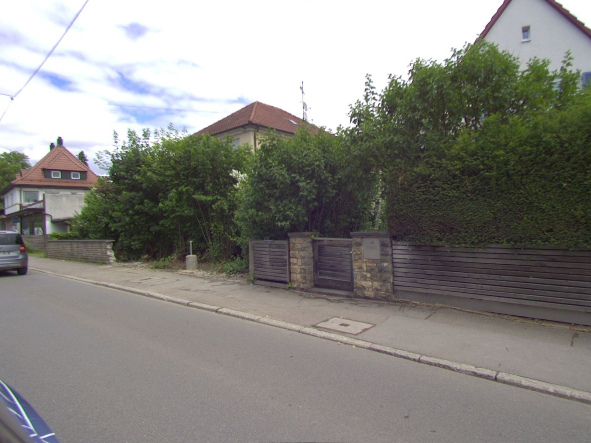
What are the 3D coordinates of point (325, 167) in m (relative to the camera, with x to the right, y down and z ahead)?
(0.66, -1.14, 8.05)

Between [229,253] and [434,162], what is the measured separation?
991cm

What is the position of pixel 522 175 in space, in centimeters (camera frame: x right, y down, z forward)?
(325, -64, 514)

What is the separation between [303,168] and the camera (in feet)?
27.5

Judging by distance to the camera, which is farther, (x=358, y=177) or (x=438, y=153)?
(x=358, y=177)

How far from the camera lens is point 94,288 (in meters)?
9.73

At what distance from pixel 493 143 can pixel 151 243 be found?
15405 mm

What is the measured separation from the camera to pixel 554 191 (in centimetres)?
487

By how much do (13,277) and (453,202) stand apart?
1410 cm

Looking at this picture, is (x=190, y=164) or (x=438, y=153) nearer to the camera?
(x=438, y=153)

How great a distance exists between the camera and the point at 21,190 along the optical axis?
4252cm

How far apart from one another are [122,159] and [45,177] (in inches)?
1427

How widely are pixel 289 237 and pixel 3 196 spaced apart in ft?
184

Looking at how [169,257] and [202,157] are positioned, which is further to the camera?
[169,257]

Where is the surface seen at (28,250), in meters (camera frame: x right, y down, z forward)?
(-9.29, 1.00, 13.24)

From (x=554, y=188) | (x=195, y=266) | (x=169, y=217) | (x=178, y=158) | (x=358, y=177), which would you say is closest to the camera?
(x=554, y=188)

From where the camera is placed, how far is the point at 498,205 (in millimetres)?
5325

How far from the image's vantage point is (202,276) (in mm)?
10601

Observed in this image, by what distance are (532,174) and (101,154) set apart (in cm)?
1656

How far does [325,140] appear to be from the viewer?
8152mm

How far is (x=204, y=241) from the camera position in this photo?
15714mm

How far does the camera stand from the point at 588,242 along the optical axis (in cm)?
467

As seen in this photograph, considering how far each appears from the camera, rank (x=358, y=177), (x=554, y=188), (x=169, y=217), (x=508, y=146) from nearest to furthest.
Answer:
(x=554, y=188) → (x=508, y=146) → (x=358, y=177) → (x=169, y=217)
